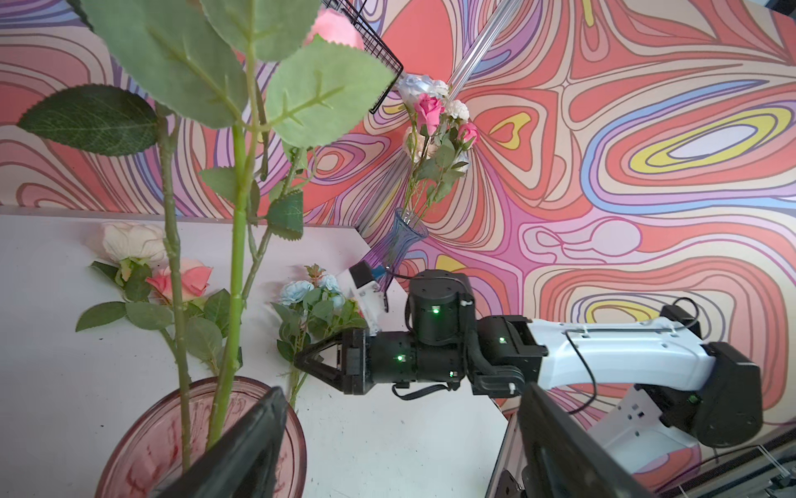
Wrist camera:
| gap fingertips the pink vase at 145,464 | 16 cm. |
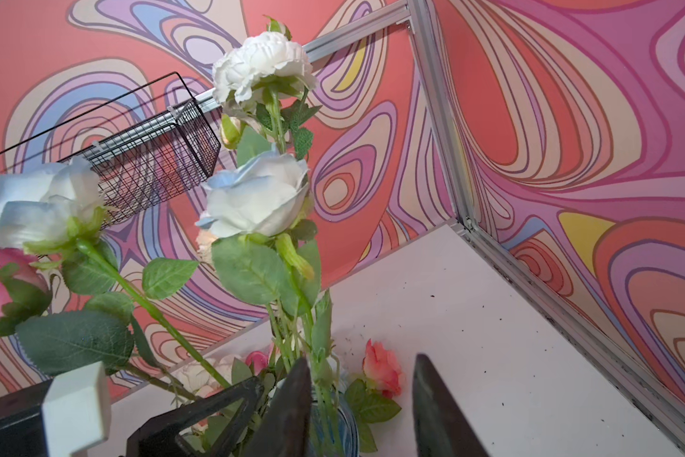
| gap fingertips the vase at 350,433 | 21 cm. |
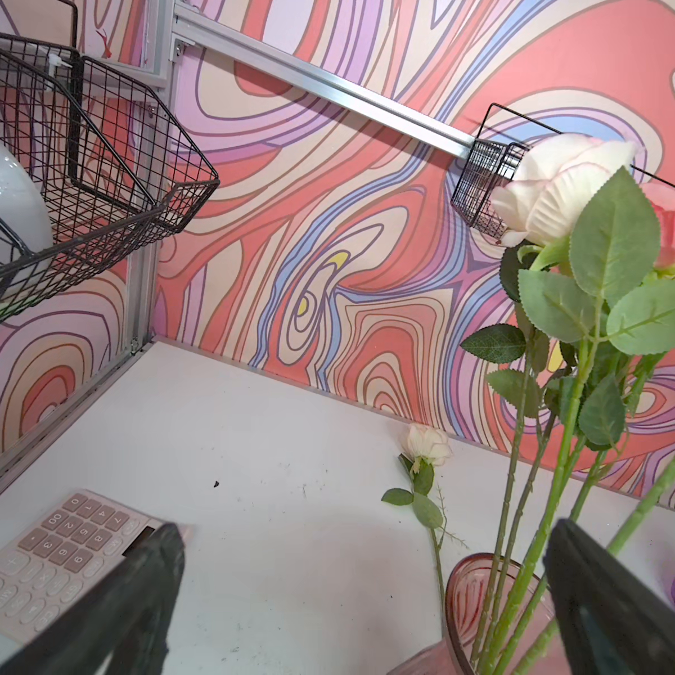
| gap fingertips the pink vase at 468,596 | 21 cm. |
